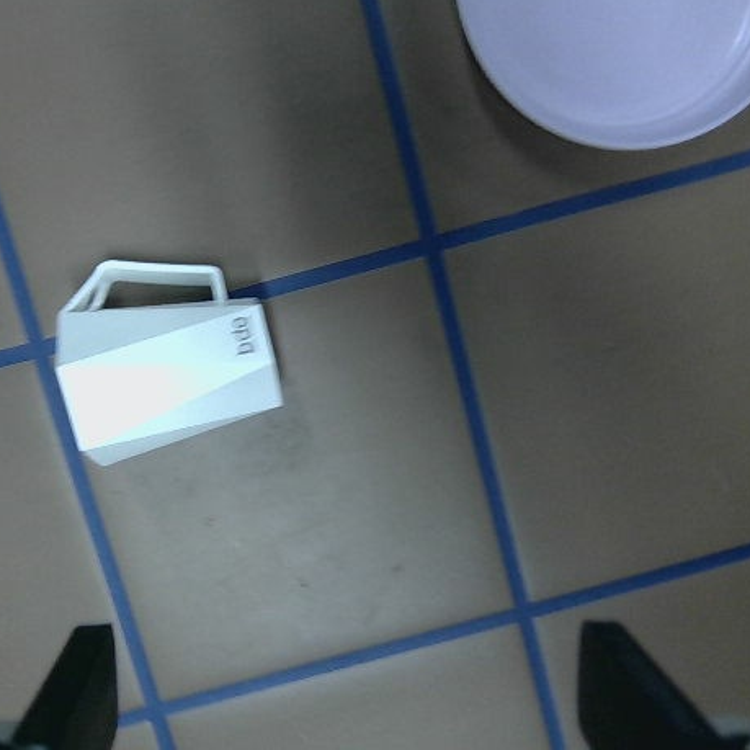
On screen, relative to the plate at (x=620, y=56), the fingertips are lower.
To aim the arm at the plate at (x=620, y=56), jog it 17.4 cm to the right and 20.1 cm up.
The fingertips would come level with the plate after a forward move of 29.0 cm.
